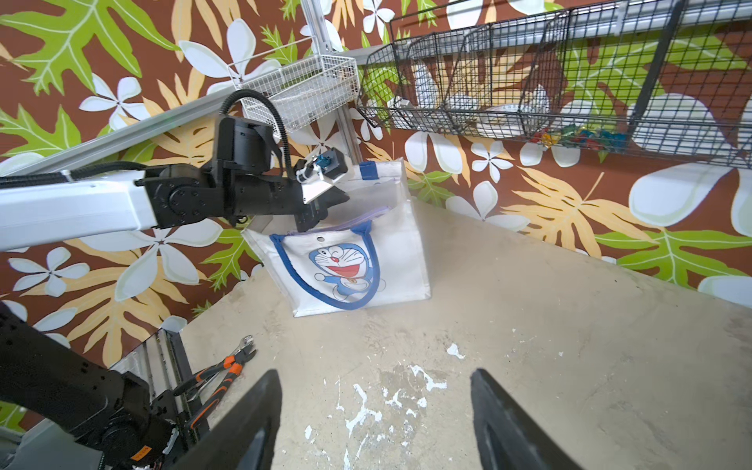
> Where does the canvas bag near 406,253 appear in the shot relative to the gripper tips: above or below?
Above.
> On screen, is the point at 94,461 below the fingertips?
Yes.
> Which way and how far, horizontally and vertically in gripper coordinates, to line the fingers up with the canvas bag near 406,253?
Right 0.056m, then down 0.161m.
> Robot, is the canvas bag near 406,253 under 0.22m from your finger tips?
No.
